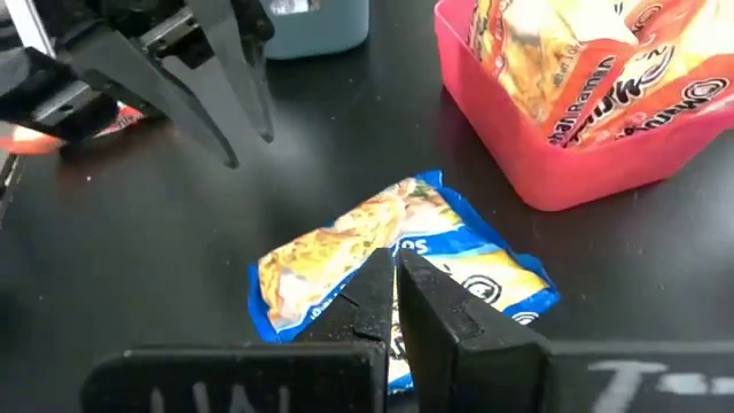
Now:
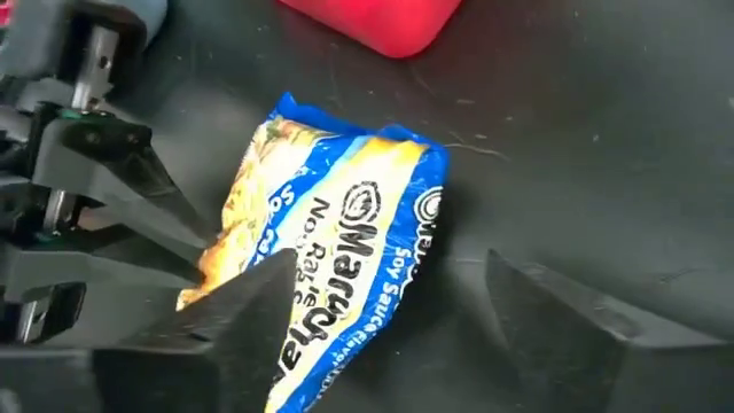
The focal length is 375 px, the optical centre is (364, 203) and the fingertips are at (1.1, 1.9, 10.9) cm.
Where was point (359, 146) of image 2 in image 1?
[490, 250]
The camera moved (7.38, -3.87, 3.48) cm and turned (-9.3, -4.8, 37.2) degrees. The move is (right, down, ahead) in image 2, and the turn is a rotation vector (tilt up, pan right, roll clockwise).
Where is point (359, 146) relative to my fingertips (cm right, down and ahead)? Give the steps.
Same point in image 1: (490, 250)
Lens distortion: small
With the camera's turn undone = (490, 250) rotated by (9.3, 4.8, -37.2) degrees = (509, 94)
Disparity in x = 509 - 359 = 150 px
Pixels from centre = 509 - 364 = 145 px
Depth = (focal length * move right - pixels from centre * move ahead) / disparity = (375 * 7.38 - 145 * 3.48) / 150 = (2767.5 - 504.6) / 150 = 2262.9 / 150 = 15.1 cm
Right of the camera = (x - centre x) * depth / focal length = (359 - 364) * 15.1 / 375 = -0.2 cm
Down from the camera = (y - centre y) * depth / focal length = (146 - 203) * 15.1 / 375 = -2.3 cm
From the fingertips = (right, down, depth) - fingertips = (-0.2, -2.3, 15.1) - (1.1, 1.9, 10.9) = (-1.3, -4.2, 4.2) cm
Would the fingertips close on that exact spot? no
